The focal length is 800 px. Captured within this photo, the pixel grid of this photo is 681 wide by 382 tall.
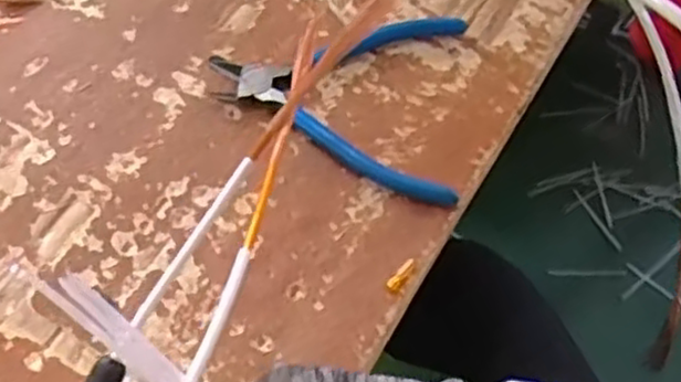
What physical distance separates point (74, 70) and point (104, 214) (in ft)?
0.32

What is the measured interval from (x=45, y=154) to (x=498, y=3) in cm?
28.0

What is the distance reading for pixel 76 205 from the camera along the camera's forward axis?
1.385ft

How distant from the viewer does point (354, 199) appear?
0.42 metres

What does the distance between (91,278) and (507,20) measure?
0.930 feet

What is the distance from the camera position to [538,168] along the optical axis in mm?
1276

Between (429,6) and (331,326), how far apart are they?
214 mm

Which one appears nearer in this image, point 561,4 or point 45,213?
point 45,213

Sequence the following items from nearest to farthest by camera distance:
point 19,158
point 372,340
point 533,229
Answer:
point 372,340, point 19,158, point 533,229

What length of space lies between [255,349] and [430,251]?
0.335ft

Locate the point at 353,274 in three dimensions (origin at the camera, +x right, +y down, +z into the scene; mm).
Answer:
(6, 42, 404)

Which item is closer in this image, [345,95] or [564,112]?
[345,95]

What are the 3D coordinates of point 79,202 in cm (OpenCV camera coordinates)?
(-14.0, 0.6, 42.3)

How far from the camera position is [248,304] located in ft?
1.30

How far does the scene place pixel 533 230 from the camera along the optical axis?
4.076 feet

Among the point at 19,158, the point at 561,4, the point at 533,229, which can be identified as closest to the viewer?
the point at 19,158

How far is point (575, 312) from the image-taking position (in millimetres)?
1197

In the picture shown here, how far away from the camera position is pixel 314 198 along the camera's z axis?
0.42 meters

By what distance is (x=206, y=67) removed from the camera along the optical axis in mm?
463

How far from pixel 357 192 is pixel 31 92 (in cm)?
19.6

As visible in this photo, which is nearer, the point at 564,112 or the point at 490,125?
the point at 490,125

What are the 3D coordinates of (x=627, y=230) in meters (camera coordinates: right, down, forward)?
(0.437, 0.060, 1.221)

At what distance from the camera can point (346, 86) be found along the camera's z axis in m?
0.46
